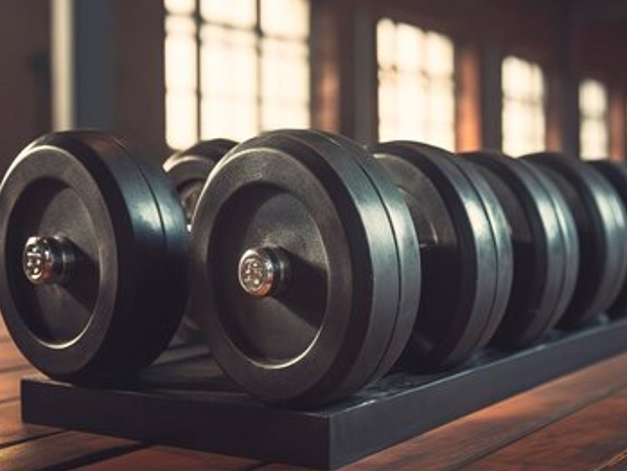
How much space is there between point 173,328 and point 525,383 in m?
0.48

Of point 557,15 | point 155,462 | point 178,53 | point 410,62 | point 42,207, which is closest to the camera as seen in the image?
point 155,462

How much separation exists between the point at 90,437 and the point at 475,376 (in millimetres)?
447

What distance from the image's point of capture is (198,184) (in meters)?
1.52

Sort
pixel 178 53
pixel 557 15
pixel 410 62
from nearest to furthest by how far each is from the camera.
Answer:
pixel 178 53
pixel 410 62
pixel 557 15

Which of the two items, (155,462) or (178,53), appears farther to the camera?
(178,53)

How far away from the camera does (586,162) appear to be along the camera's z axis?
1760 mm

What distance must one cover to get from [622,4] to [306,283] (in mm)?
8331

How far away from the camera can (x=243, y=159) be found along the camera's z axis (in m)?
1.03

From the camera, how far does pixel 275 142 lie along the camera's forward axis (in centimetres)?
101

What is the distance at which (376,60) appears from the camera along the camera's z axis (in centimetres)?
687

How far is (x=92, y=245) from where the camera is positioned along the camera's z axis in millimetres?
1139

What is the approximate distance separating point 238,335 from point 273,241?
0.11 m

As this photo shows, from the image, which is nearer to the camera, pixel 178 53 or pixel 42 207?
pixel 42 207

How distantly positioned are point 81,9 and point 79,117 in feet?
0.88

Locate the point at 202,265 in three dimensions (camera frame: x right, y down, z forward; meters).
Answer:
(-0.12, 0.03, 1.06)

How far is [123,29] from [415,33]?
9.82 feet

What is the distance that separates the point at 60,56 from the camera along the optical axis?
2.45 metres

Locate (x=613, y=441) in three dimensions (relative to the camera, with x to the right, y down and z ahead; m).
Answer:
(0.32, 0.22, 1.05)

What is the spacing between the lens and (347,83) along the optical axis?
21.9 feet

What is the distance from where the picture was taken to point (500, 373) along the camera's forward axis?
125 centimetres

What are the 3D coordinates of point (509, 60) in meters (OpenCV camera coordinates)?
(1.71, -1.53, 8.58)
